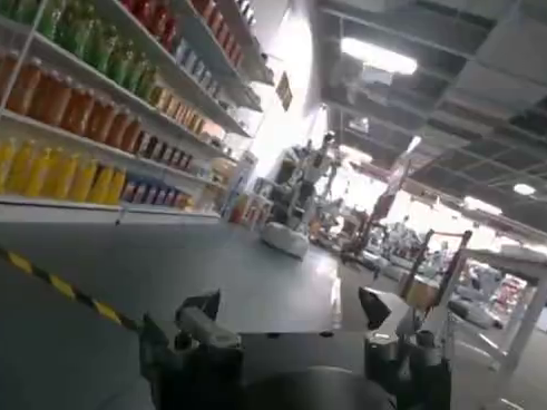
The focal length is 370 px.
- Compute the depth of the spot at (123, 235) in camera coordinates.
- The spot at (123, 235) has a depth from the camera of 2.14 m.
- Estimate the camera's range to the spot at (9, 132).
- Measured from the camera, the spot at (9, 132) is 1.51 m away.
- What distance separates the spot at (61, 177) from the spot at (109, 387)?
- The Euclidean distance from the spot at (61, 177) to the spot at (109, 387) measures 1.29 m.
